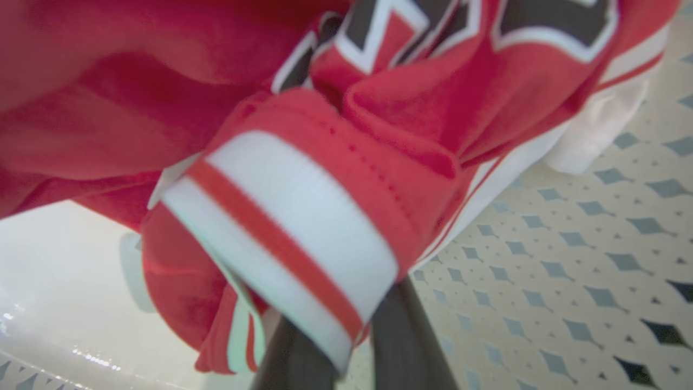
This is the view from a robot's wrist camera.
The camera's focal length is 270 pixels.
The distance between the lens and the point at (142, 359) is 5.3 inches.
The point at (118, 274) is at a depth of 5.0 inches.
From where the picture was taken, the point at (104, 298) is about 5.0 inches away.
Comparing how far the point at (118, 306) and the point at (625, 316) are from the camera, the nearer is the point at (625, 316).
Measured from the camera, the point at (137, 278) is 5.1 inches away.
